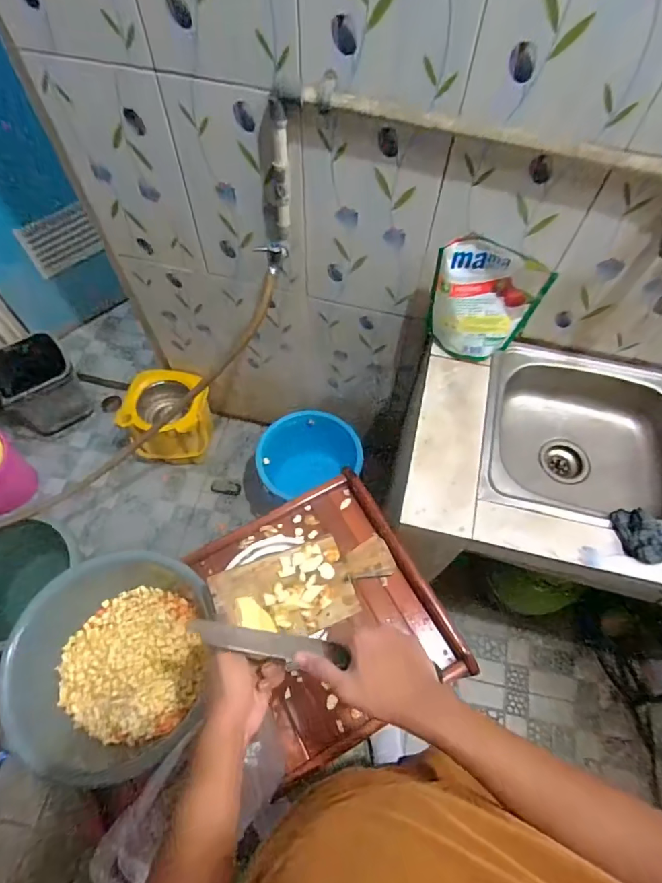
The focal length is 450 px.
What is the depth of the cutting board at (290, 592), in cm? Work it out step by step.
Edges: (219, 617), (392, 558)
Actual span ≈ 25.9 cm
Apparent span = √((392 - 219)² + (617 - 558)²) = 183 px
Depth = focal length × actual span / apparent span = 450 × 25.9 / 183 = 63.7 cm
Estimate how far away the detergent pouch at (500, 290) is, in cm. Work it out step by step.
Edges: (506, 246), (456, 357)
Actual span ≈ 23.3 cm
Apparent span = √((506 - 456)² + (357 - 246)²) = 122 px
Depth = focal length × actual span / apparent span = 450 × 23.3 / 122 = 85.9 cm
